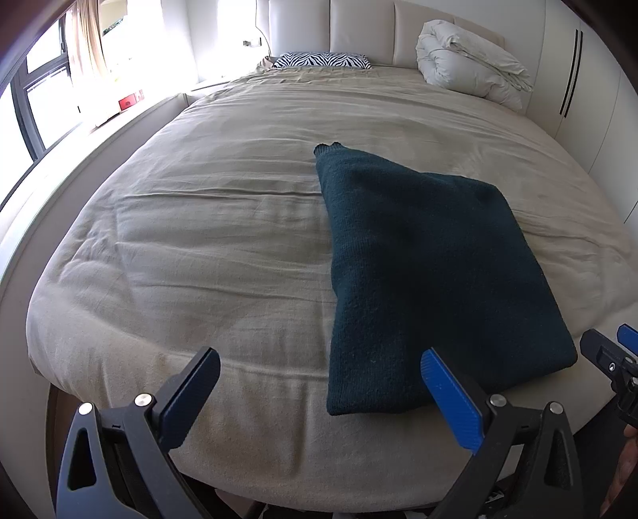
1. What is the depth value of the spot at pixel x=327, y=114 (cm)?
42.3
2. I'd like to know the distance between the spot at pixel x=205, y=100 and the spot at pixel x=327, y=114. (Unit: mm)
545
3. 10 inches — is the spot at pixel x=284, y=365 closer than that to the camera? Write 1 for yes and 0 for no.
1
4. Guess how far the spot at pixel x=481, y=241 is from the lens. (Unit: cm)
19.0
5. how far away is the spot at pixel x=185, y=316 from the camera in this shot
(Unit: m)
0.172
